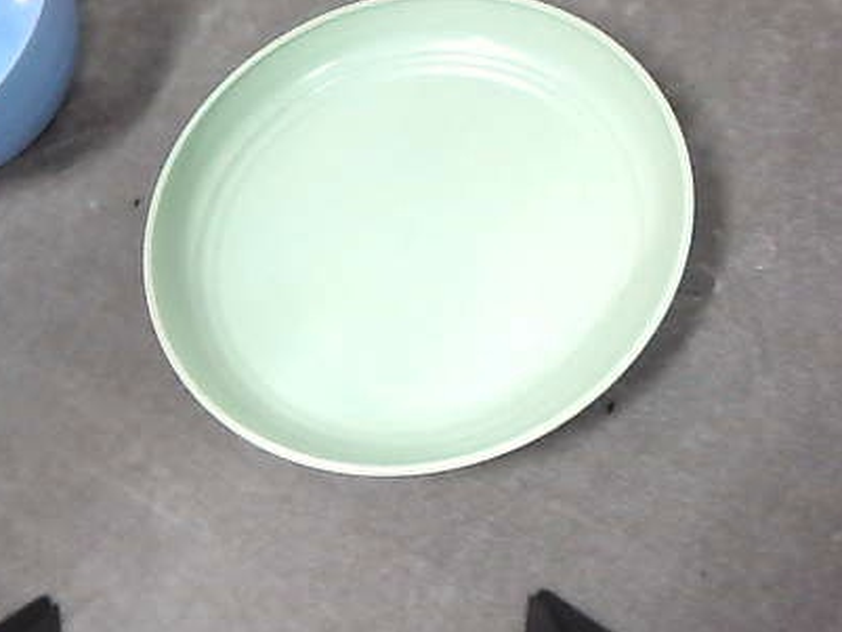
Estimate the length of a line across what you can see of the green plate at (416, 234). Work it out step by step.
Physical size ~ 19.7 cm
Edges: (148, 232), (689, 232)
Apparent size = 689 - 148 = 541 px
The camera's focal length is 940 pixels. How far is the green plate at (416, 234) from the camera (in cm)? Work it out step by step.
Depth = focal length * physical size / apparent size = 940 * 19.7 / 541 = 34.2 cm
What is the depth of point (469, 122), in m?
0.374
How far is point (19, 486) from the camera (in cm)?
37.8
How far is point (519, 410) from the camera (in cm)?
32.4
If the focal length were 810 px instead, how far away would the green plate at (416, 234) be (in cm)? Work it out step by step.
Depth = focal length * physical size / apparent size = 810 * 19.7 / 541 = 29.5 cm
